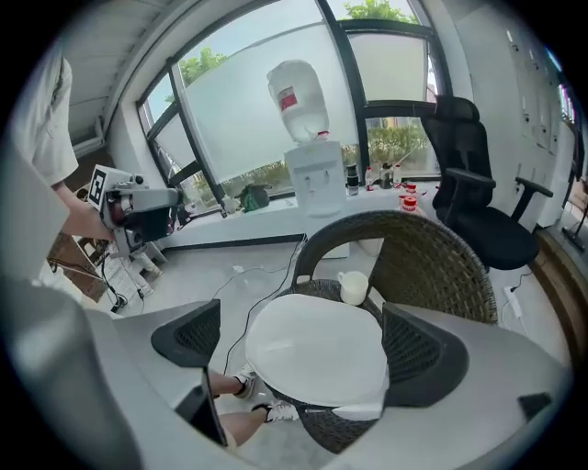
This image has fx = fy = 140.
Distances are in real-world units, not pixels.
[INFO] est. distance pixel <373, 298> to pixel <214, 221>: 167 centimeters
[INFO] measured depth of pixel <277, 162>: 132 centimeters
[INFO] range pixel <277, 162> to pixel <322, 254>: 119 centimeters
